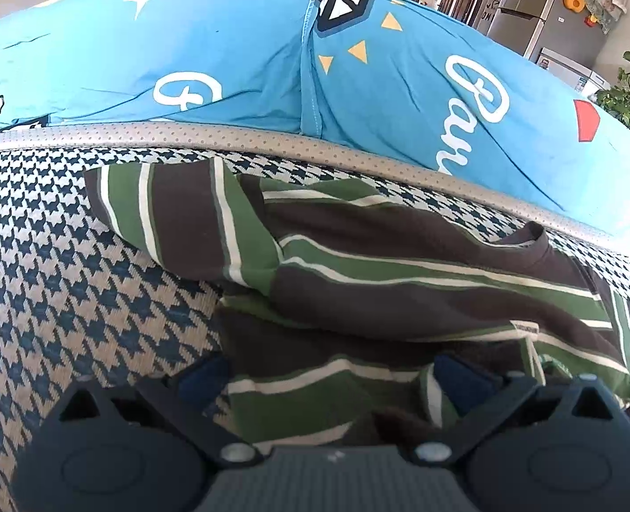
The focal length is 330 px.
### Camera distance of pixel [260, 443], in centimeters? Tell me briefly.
Along the camera's viewing axis, pixel [260, 443] is 13.2 cm out.

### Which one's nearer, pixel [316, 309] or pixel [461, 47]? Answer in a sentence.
Between pixel [316, 309] and pixel [461, 47], the one closer to the camera is pixel [316, 309].

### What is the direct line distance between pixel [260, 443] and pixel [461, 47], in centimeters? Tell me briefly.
distance from pixel [260, 443] to pixel [461, 47] is roughly 37.2 cm

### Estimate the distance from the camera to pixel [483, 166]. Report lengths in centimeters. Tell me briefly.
Looking through the camera, pixel [483, 166] is about 32.9 cm away.

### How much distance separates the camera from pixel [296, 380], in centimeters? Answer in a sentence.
The estimated depth of pixel [296, 380] from the camera is 15.5 cm.

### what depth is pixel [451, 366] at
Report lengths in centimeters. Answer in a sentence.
The distance between the camera and pixel [451, 366] comes out to 11.2 cm.

